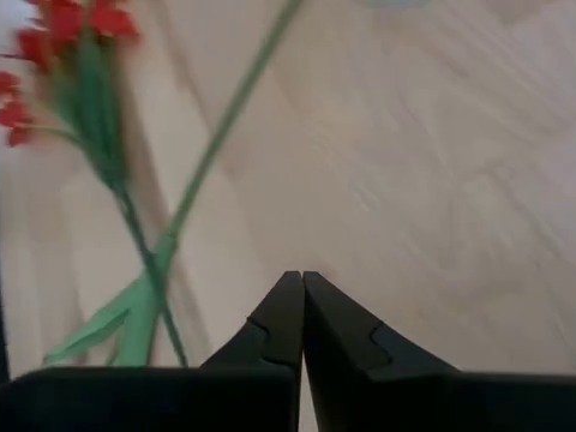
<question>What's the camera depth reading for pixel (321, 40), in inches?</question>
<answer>The depth of pixel (321, 40) is 7.9in.</answer>
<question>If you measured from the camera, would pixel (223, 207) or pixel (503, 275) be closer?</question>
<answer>Of pixel (223, 207) and pixel (503, 275), the shallower in depth is pixel (503, 275).</answer>
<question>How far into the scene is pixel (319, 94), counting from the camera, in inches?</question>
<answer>Along the camera's viewing axis, pixel (319, 94) is 7.8in out.</answer>
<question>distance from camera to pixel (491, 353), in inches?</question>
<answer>The range from the camera to pixel (491, 353) is 5.8in.</answer>
